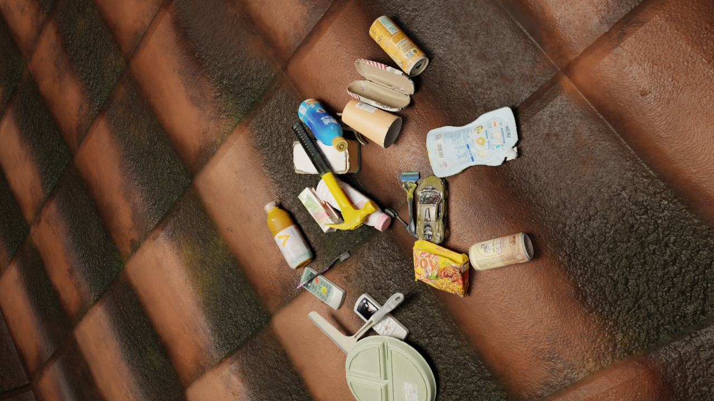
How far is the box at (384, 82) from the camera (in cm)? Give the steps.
Edge pixels: (350, 83), (409, 104)
Physical size ≈ 14.2 cm
Apparent size = √((409 − 350)² + (104 − 83)²) = 63 px
Focal length ≈ 510 px
Distance from the camera = focal length × physical size ÷ apparent size = 510 × 14.2 ÷ 63 = 115.0 cm
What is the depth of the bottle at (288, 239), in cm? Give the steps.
Edge pixels: (268, 202), (304, 265)
Physical size ≈ 19.2 cm
Apparent size = √((304 − 268)² + (265 − 202)²) = 73 px
Distance from the camera = focal length × physical size ÷ apparent size = 510 × 19.2 ÷ 73 = 134.1 cm
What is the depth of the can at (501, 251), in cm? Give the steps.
Edge pixels: (469, 259), (532, 245)
Physical size ≈ 13.1 cm
Apparent size = √((532 − 469)² + (259 − 245)²) = 65 px
Distance from the camera = focal length × physical size ÷ apparent size = 510 × 13.1 ÷ 65 = 102.8 cm
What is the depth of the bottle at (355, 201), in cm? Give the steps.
Edge pixels: (318, 183), (390, 223)
Physical size ≈ 19.7 cm
Apparent size = √((390 − 318)² + (223 − 183)²) = 82 px
Distance from the camera = focal length × physical size ÷ apparent size = 510 × 19.7 ÷ 82 = 122.5 cm
